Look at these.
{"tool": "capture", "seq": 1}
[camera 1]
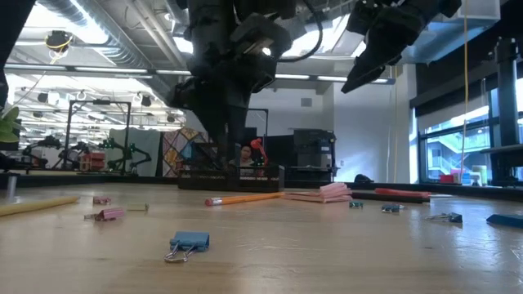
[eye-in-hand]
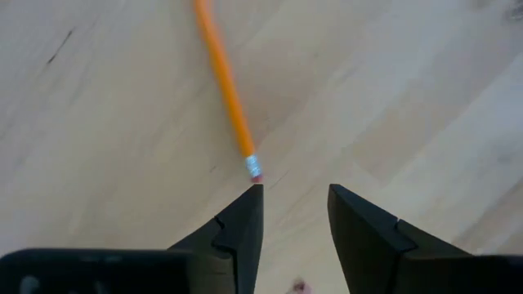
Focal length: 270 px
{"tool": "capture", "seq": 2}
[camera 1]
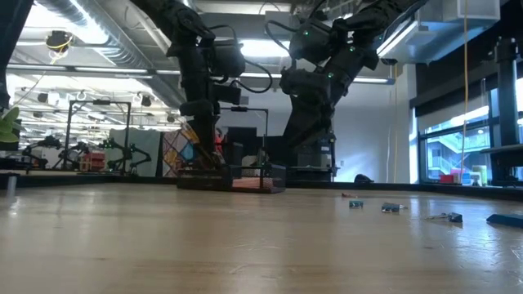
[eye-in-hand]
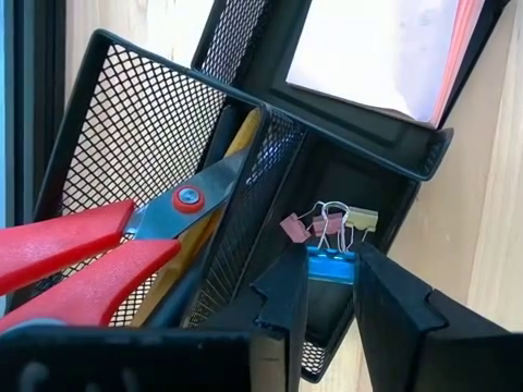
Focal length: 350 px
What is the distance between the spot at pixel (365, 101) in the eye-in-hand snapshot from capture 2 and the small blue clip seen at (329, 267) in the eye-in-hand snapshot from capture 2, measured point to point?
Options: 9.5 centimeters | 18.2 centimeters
9.5 centimeters
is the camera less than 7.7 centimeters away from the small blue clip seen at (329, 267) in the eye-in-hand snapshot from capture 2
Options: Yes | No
No
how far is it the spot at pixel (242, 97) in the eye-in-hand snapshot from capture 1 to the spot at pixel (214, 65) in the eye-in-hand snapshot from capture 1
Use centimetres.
2.4 centimeters
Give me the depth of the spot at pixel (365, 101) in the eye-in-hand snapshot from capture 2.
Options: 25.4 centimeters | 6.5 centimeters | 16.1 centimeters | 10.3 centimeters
16.1 centimeters
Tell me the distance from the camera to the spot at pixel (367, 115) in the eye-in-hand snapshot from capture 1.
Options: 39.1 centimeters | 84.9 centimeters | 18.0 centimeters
18.0 centimeters
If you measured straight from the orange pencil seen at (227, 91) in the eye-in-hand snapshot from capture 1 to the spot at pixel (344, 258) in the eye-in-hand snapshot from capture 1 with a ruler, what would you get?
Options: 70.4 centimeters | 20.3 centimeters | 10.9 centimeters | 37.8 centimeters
10.9 centimeters
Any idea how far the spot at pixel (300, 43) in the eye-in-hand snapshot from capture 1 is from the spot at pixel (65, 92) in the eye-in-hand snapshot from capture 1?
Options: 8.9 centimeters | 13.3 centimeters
13.3 centimeters
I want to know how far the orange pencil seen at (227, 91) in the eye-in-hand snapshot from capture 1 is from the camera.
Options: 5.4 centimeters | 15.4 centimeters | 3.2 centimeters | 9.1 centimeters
15.4 centimeters
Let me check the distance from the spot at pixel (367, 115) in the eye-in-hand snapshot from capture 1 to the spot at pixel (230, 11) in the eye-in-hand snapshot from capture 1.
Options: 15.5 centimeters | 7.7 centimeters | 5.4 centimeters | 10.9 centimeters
10.9 centimeters
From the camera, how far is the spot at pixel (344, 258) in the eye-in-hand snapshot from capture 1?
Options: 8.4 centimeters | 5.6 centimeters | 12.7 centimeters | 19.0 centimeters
8.4 centimeters
